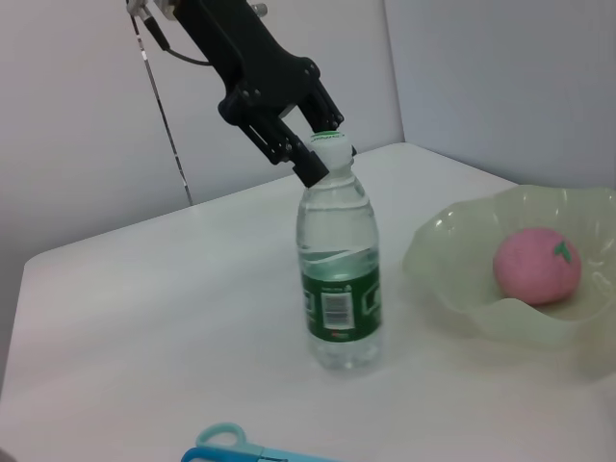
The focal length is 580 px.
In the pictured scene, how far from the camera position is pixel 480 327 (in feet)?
1.46

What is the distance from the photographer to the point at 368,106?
36.46 inches

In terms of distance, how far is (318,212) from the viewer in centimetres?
43.1

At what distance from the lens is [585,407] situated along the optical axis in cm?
38.1

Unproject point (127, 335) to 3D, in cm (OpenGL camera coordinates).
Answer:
(-18.2, -10.0, -57.1)

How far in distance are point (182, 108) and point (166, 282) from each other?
30.5 cm

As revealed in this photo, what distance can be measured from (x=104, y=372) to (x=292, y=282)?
0.20m

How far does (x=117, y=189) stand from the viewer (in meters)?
0.85

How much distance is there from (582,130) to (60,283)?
0.61m

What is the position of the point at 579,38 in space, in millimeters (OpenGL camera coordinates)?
(257, 189, -570)

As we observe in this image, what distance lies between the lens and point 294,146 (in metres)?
0.39

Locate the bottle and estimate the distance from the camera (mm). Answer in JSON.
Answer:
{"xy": [338, 280], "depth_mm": 432}

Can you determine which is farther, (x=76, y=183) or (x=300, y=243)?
(x=76, y=183)

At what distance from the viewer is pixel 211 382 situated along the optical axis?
47.9 cm

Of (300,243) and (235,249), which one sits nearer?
(300,243)

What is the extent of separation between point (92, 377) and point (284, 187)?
428 millimetres

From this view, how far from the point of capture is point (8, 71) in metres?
0.75

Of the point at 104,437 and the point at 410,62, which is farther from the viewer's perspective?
the point at 410,62
